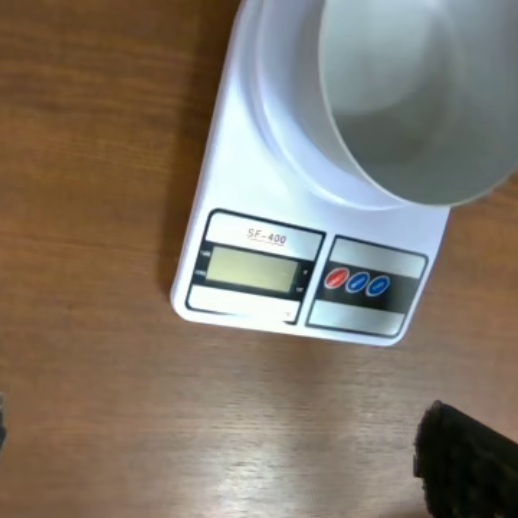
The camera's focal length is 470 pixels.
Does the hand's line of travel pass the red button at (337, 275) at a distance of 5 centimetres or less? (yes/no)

no

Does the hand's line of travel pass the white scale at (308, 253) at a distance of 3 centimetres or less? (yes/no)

no

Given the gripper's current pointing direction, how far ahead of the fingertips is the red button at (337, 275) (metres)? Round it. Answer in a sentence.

In the pointing direction, the distance still to close between the jaws and the red button at (337, 275) is 0.16 metres.

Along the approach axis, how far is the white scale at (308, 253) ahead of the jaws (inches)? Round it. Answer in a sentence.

The approach-axis offset between the TCP and the white scale at (308, 253) is 6 inches.

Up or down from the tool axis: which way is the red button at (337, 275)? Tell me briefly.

Shift down.

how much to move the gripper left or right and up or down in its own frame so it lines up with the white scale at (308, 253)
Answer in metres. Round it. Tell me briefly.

You'd move 0.05 metres right and 0.04 metres down.

